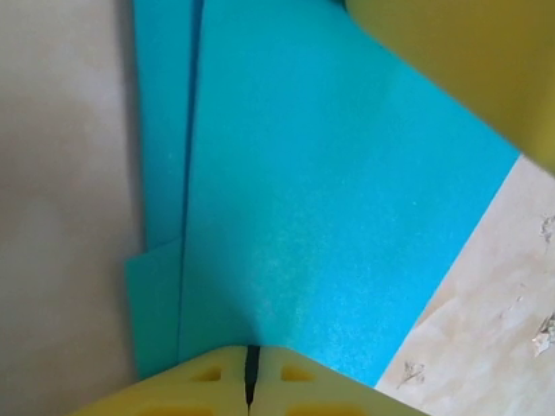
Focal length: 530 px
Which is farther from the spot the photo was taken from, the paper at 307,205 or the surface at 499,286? the surface at 499,286
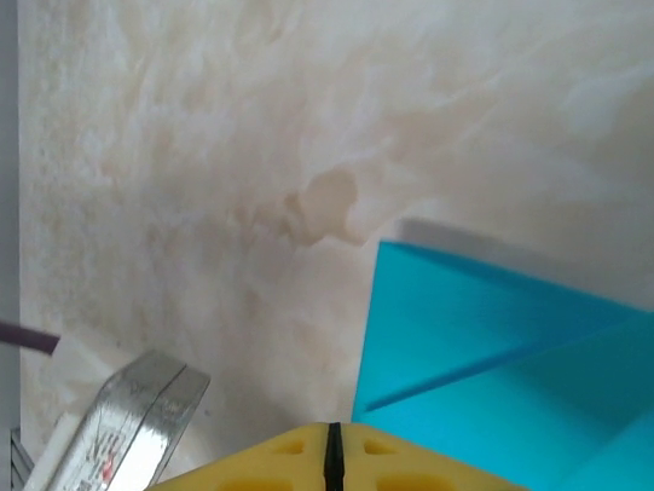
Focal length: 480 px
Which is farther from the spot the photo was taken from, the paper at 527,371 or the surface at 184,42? the surface at 184,42
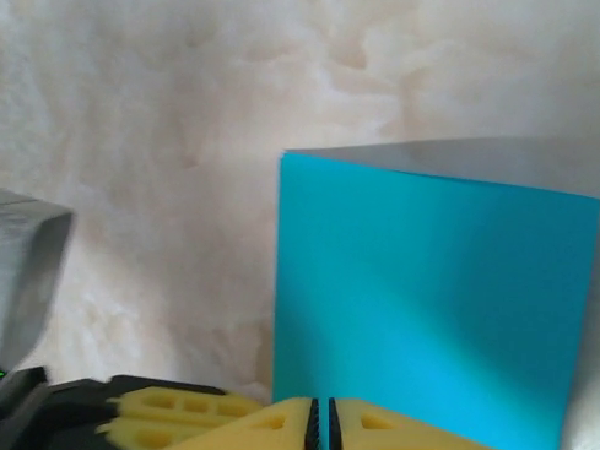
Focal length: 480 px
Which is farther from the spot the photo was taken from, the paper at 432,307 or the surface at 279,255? the surface at 279,255
